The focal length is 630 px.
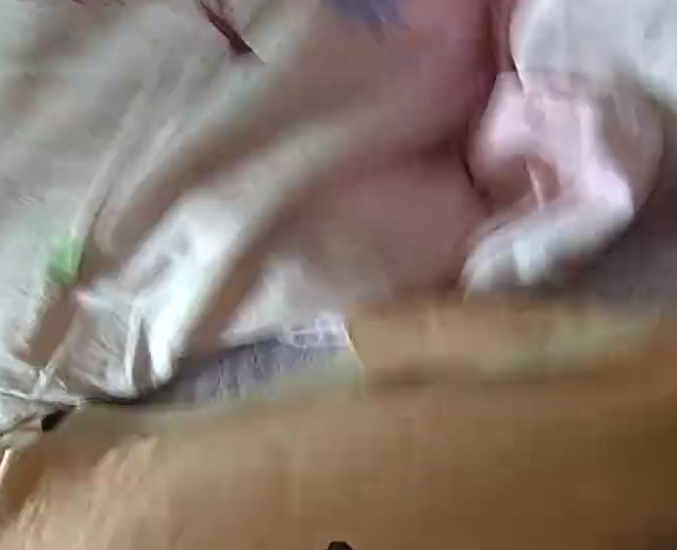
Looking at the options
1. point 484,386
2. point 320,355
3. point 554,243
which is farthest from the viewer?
point 320,355

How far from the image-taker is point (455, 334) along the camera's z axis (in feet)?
0.552

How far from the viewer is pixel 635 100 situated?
0.181m

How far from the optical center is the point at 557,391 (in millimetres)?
137

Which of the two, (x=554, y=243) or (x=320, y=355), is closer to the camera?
(x=554, y=243)

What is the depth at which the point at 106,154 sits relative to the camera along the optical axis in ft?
0.770

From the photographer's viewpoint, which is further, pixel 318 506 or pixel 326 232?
pixel 326 232

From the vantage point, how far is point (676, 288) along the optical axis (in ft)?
0.516

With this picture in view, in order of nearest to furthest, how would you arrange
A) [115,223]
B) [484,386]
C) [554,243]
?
[484,386]
[554,243]
[115,223]

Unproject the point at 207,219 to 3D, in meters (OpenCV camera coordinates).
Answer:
(-0.049, -0.021, 0.229)

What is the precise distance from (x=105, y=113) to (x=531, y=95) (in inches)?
6.12

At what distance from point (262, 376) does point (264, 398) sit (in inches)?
0.54

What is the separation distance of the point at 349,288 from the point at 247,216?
47mm

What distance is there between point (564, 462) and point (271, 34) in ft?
0.558

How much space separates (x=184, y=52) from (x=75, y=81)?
0.047 m

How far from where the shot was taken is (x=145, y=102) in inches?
8.87

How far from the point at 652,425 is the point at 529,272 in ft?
0.234

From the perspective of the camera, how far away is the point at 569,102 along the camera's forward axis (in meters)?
0.183

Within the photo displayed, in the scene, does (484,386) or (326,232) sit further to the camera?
(326,232)

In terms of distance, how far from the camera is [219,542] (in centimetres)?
16.9

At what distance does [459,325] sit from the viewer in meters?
0.169

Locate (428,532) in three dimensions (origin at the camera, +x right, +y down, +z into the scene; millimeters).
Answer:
(18, 56, 130)

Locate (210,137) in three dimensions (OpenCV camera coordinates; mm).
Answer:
(-48, -50, 225)
